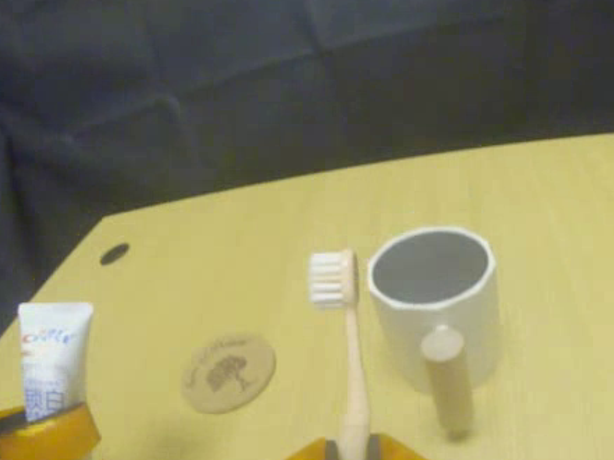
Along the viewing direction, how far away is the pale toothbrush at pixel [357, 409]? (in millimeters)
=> 137 millimeters.
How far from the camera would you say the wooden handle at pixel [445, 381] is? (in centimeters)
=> 19.6 centimeters.
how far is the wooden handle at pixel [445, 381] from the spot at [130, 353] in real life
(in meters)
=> 0.334 meters.
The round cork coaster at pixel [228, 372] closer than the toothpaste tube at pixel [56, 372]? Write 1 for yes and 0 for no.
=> 0
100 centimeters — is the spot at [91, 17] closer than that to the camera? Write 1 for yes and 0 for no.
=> 1
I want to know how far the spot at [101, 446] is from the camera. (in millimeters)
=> 308 millimeters.
